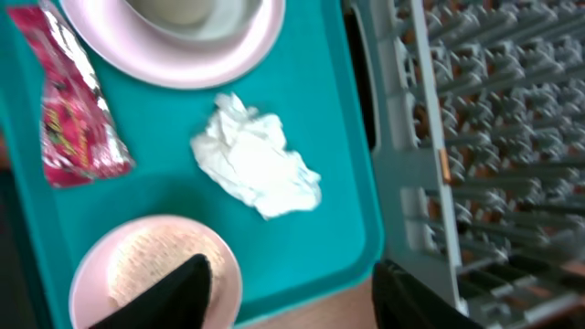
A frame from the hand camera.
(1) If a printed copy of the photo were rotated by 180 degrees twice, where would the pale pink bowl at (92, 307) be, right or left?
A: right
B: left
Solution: B: left
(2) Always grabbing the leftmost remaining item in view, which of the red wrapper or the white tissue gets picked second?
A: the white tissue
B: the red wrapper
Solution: A: the white tissue
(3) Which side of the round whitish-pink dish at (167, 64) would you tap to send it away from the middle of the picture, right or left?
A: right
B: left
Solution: A: right
